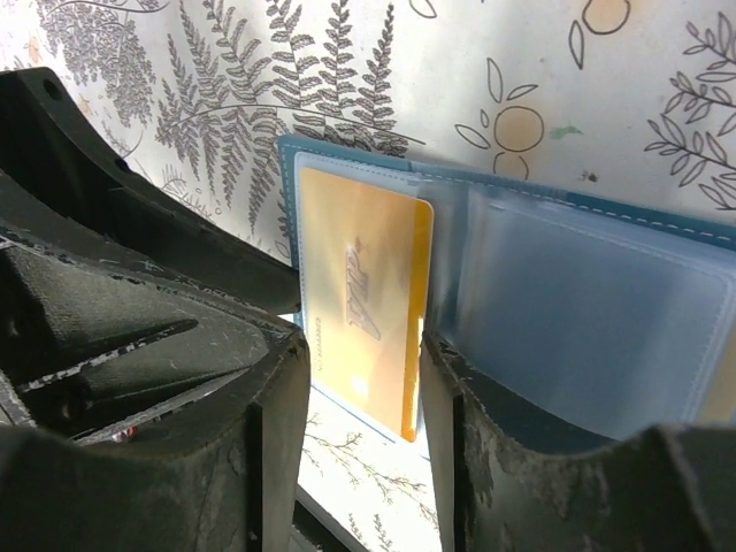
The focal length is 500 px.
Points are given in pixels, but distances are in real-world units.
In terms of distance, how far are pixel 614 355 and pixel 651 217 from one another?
0.032 m

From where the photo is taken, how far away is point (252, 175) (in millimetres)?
200

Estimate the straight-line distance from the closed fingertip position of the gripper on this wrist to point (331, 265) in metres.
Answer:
0.032

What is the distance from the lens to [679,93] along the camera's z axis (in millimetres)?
96

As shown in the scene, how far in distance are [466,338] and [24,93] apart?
156 millimetres

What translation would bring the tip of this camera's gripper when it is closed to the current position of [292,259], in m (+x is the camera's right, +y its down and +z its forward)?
(-0.028, -0.026, 0.044)

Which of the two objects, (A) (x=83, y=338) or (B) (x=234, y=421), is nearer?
(B) (x=234, y=421)

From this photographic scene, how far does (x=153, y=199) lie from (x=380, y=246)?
0.277 ft

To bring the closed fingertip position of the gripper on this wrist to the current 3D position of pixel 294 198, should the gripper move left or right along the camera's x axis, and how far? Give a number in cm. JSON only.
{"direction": "left", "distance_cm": 2.6}

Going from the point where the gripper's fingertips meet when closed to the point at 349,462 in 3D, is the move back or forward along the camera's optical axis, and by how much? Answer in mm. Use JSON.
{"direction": "forward", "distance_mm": 67}

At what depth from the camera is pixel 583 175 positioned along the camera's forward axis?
11.3 centimetres

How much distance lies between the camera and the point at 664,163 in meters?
0.101

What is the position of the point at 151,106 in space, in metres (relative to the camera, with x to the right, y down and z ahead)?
(-0.105, -0.082, 0.240)

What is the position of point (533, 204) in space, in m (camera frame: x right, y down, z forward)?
(0.040, -0.017, 0.120)

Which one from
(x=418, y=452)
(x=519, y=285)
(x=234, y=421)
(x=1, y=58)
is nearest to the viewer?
(x=234, y=421)

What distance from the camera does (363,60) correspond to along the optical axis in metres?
0.145

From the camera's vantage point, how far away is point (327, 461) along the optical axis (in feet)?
0.746

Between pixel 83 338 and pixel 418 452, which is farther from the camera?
pixel 418 452

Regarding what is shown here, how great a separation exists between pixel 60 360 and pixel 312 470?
13.5 centimetres

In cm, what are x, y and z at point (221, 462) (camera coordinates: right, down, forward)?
(-1.9, 2.4, 6.3)

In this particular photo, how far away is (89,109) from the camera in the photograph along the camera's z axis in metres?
0.293

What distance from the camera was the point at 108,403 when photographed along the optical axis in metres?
0.155

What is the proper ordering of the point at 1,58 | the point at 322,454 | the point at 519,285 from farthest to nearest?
the point at 1,58, the point at 322,454, the point at 519,285

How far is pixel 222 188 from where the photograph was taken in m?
0.218

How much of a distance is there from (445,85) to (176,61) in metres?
0.139

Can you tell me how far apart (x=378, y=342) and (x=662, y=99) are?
0.337ft
